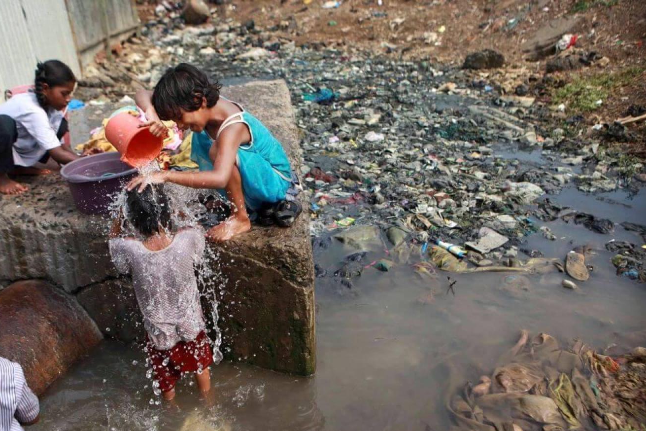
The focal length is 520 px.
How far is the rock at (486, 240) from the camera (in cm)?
385.9
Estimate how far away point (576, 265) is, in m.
3.574
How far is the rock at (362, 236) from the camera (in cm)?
401.6
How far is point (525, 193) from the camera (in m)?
4.492
